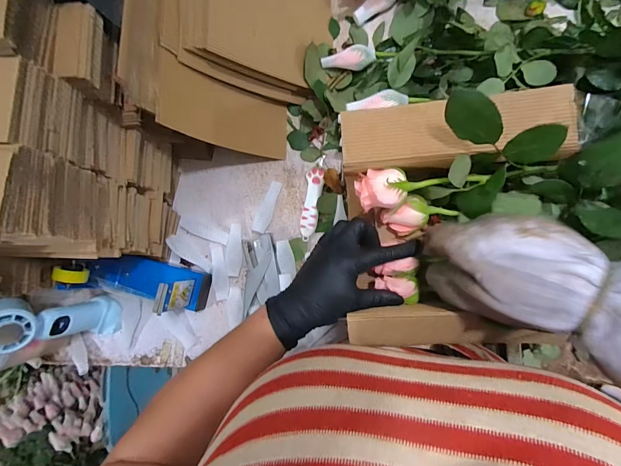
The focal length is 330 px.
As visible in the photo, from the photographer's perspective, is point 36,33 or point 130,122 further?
point 130,122

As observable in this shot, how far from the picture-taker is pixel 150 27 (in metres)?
0.40

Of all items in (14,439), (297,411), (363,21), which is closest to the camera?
(297,411)

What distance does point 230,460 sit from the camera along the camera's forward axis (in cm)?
18.2

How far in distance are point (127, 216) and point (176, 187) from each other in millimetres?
139

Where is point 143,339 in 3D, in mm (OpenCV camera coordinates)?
(-292, 185, 574)

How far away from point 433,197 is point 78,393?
1.46 m

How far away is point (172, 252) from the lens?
574 millimetres

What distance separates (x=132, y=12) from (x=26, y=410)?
135.1 centimetres

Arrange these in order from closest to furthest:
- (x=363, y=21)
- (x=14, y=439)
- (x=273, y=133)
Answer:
(x=363, y=21)
(x=273, y=133)
(x=14, y=439)

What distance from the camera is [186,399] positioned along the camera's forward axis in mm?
306

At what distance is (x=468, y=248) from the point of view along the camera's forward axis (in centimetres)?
26.1

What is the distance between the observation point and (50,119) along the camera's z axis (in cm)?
33.8

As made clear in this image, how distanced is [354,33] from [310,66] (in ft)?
0.38

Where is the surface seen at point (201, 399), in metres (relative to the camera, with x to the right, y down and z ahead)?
(-0.102, 0.156, 0.307)

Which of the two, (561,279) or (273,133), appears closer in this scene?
(561,279)

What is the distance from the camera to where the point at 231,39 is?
447mm

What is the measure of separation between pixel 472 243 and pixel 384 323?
12.5cm

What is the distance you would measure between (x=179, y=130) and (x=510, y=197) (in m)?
0.41

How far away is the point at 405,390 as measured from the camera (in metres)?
0.19

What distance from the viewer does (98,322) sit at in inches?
22.23

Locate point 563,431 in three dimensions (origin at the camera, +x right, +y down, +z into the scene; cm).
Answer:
(12.6, 9.9, 16.4)
